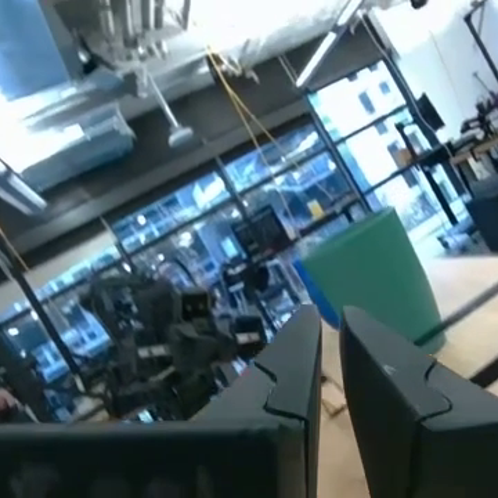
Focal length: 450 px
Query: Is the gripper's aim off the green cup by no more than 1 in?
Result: no
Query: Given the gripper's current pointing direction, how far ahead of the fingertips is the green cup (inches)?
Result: 6.8
